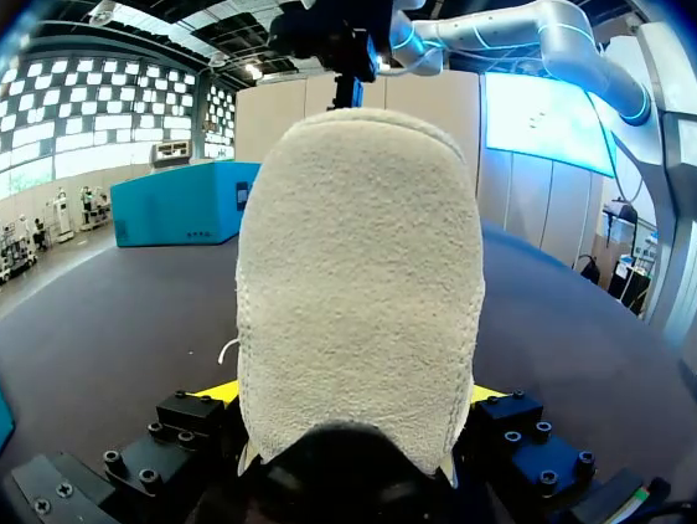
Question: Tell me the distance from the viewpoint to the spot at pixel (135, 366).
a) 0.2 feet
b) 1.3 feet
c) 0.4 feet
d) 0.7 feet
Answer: c

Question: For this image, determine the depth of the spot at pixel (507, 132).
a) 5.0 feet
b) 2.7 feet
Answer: a

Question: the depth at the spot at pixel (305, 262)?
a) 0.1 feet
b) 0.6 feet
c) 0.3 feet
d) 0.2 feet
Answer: d

